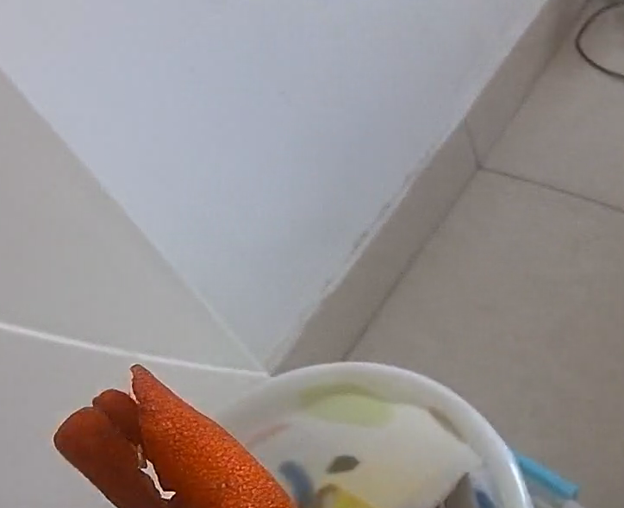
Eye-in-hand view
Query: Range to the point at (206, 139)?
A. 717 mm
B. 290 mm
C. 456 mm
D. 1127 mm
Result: C. 456 mm
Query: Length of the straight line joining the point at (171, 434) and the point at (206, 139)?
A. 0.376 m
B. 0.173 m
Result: A. 0.376 m
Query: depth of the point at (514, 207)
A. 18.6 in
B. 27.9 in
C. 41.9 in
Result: B. 27.9 in
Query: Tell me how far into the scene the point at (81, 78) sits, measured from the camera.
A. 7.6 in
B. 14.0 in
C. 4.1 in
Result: B. 14.0 in
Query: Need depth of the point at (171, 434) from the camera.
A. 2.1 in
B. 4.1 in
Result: B. 4.1 in
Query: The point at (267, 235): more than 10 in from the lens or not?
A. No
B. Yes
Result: B. Yes
